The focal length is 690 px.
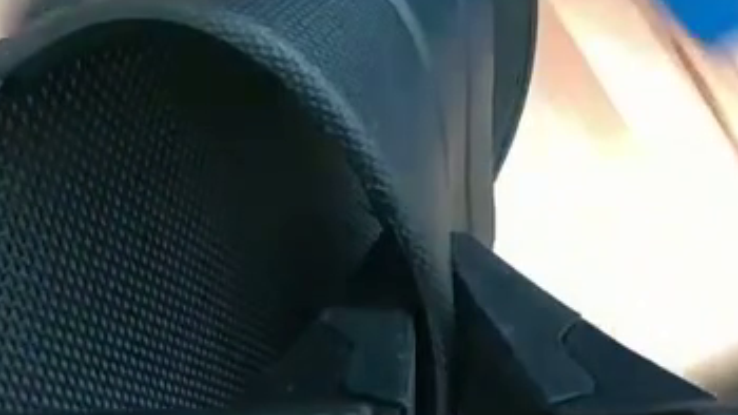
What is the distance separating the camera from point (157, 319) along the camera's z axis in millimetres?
136

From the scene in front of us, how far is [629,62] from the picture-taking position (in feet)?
1.068

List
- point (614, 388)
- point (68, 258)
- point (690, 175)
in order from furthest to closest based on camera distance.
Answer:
1. point (690, 175)
2. point (68, 258)
3. point (614, 388)

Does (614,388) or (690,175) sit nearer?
(614,388)

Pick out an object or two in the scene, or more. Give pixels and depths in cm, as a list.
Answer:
- black slide (190, 169): 13.6 cm

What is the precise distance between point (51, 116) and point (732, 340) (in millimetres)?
318

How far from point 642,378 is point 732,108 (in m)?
0.302

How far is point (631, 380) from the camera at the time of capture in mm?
63

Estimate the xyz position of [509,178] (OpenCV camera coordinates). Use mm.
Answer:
(69, -15, 335)

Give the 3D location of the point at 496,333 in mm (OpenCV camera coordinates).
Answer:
(13, 13, 74)

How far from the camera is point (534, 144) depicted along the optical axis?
1.093ft

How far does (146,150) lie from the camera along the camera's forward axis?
0.414 feet

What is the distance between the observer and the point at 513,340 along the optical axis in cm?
7.1

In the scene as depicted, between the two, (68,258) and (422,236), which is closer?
(422,236)

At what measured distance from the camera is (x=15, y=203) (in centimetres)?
11.2

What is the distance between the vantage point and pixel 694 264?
32.6 centimetres

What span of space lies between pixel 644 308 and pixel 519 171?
0.087 metres

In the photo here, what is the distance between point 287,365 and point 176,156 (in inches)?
2.95
